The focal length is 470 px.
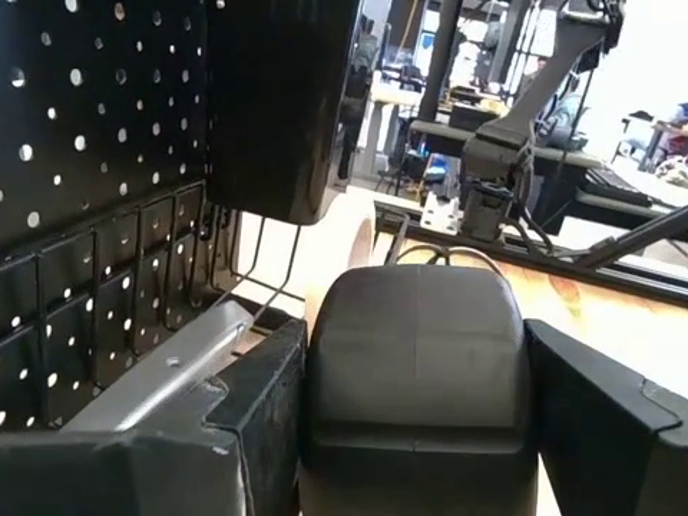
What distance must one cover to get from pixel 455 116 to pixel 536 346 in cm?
110.2

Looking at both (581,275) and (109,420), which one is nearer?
(109,420)

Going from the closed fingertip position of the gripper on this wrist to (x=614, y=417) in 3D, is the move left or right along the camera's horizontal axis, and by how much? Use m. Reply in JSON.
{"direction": "right", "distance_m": 0.022}

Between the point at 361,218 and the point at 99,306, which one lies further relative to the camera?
the point at 361,218

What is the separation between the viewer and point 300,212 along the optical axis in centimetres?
25.7

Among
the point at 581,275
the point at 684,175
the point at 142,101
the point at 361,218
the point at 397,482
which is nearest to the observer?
the point at 397,482

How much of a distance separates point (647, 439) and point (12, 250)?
0.670 feet

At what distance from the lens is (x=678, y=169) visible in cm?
303.9

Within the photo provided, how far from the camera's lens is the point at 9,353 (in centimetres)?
18.7

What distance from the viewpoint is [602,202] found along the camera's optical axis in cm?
106.8

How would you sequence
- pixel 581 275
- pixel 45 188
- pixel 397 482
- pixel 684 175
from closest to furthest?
pixel 397 482
pixel 45 188
pixel 581 275
pixel 684 175

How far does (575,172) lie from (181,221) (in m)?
1.026

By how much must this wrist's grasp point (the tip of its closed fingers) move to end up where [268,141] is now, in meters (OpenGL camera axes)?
(-0.056, 0.080, -0.134)

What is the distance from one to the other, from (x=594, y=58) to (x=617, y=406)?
717mm

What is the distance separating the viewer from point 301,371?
8.8 centimetres

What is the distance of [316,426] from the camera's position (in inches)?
3.33

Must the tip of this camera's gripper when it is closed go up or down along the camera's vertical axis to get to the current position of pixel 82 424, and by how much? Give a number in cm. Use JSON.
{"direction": "down", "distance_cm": 4.9}

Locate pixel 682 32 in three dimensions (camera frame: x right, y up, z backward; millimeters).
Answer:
(3113, 2077, -4021)

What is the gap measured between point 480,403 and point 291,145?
185 mm

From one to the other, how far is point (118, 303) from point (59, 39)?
0.414ft

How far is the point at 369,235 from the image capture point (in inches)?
12.86

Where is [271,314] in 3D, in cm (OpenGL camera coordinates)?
(-5.5, -4.4, -36.5)

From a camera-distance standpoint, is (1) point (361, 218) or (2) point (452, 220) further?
(2) point (452, 220)

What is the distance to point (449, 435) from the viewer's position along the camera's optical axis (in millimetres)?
82

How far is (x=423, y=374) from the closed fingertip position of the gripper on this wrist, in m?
0.023

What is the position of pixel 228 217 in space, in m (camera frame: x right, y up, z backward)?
(-0.084, 0.030, -0.347)

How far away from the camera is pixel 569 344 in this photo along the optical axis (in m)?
0.087
